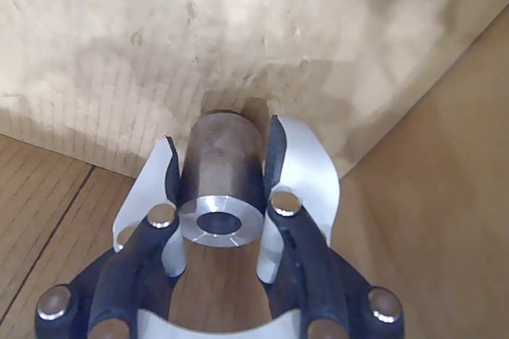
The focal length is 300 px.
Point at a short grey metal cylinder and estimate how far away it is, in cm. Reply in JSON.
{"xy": [220, 192], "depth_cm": 10.5}
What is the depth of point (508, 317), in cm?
7.9
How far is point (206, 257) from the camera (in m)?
0.177
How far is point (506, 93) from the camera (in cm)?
10.0
